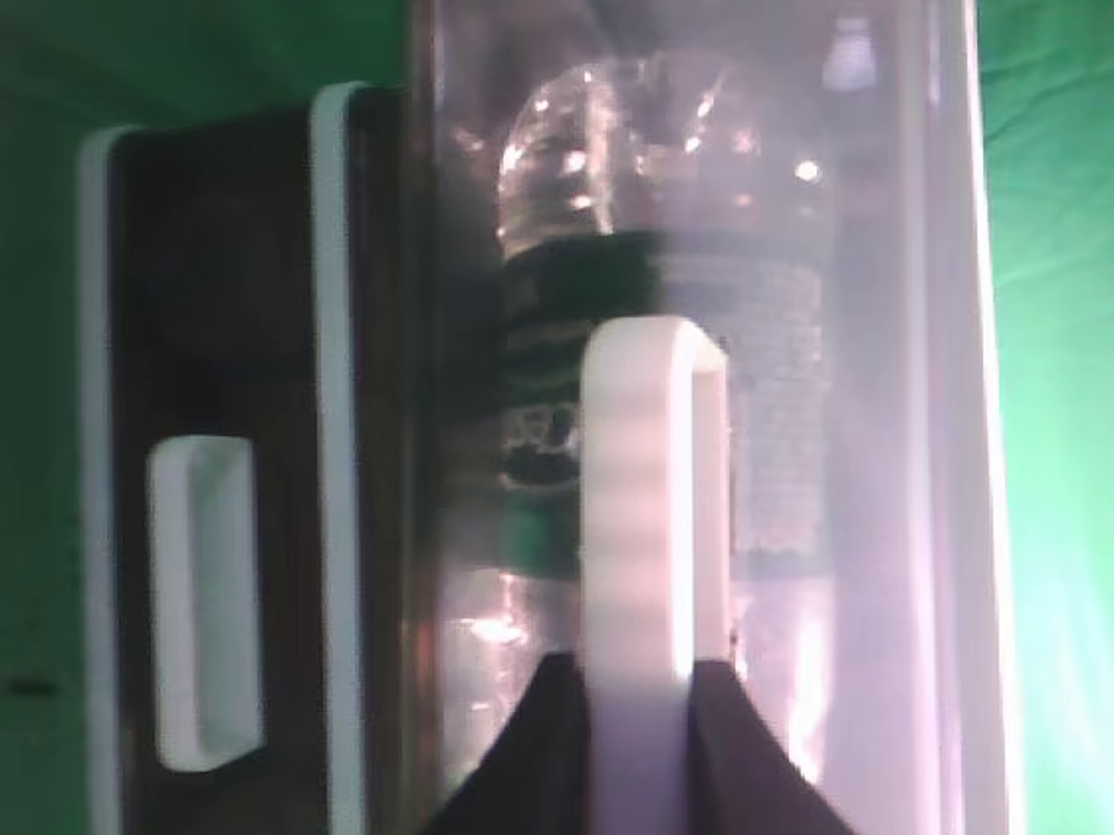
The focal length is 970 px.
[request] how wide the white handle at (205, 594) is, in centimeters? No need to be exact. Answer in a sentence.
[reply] Width-wise, the white handle at (205, 594) comes in at 3 cm.
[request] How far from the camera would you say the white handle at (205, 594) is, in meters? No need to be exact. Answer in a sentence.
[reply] The range from the camera to the white handle at (205, 594) is 0.29 m.
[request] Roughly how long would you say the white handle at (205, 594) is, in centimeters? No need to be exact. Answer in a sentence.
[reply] Based on the photo, the length of the white handle at (205, 594) is estimated at 10 cm.
